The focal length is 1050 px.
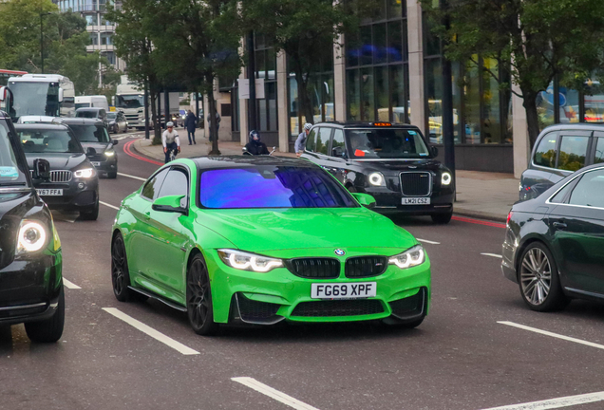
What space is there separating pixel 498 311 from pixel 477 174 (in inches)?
852

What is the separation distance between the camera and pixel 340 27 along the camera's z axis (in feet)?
107

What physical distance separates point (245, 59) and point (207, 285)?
34368mm

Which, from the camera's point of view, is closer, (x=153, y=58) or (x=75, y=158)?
(x=75, y=158)

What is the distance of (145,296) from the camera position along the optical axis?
33.6ft

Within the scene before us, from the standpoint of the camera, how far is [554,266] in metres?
9.35

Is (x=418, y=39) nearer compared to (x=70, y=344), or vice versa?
(x=70, y=344)

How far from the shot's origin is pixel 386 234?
820 cm

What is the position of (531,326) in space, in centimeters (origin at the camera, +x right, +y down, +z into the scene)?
(191, 101, 876)

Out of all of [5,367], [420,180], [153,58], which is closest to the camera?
[5,367]

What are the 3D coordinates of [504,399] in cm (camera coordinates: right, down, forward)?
(117, 112, 610)

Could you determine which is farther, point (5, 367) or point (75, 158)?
point (75, 158)

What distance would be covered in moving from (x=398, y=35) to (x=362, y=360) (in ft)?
98.6

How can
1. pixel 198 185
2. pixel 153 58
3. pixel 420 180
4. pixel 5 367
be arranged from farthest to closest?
pixel 153 58
pixel 420 180
pixel 198 185
pixel 5 367

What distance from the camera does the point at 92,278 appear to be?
1173cm

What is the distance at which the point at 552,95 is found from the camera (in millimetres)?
28516

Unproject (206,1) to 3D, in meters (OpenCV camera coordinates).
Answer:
(-3.74, -7.98, 41.25)

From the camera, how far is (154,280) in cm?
916

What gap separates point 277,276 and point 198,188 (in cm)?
160

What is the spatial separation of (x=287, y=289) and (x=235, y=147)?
144ft

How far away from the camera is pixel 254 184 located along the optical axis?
9.11 metres

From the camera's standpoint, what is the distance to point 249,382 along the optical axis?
6.60 metres

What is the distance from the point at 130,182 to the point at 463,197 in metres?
10.6
